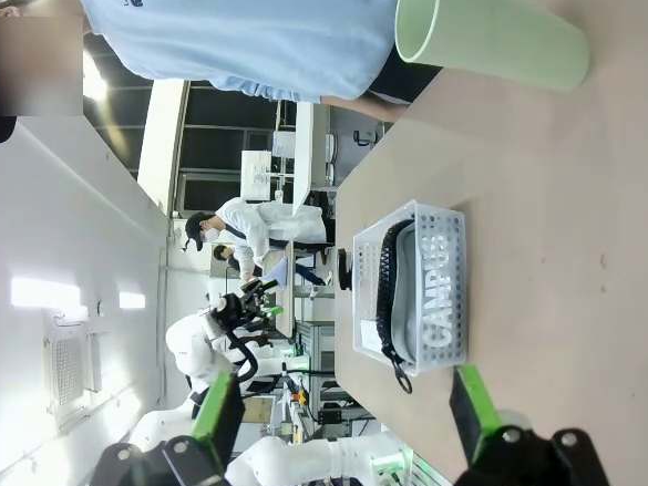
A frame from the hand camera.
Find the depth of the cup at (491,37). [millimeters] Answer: 243
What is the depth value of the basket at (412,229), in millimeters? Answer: 508
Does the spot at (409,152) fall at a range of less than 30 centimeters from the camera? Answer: No.
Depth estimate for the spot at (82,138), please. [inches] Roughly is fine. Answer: 115
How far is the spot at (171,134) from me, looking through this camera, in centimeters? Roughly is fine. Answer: 565
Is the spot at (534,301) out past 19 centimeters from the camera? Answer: Yes.
